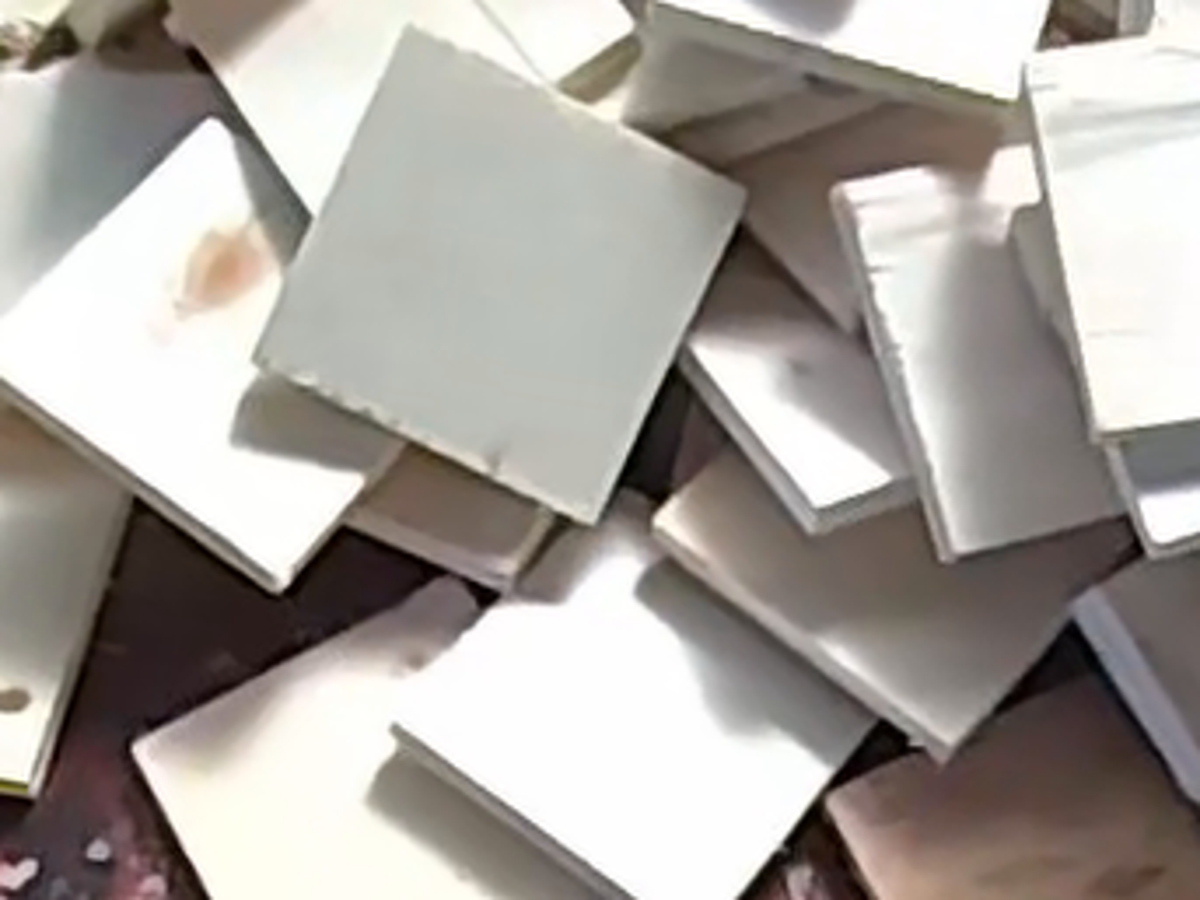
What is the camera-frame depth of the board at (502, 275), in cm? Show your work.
Edges: (322, 197), (672, 367)
True size across the view ~ 9.2 cm
Size in the image = sqrt((672 - 322)**2 + (367 - 197)**2) = 389 px
Focal length ~ 2250 px
Distance from the camera = focal length * true size / size in the image = 2250 * 9.2 / 389 = 53.2 cm
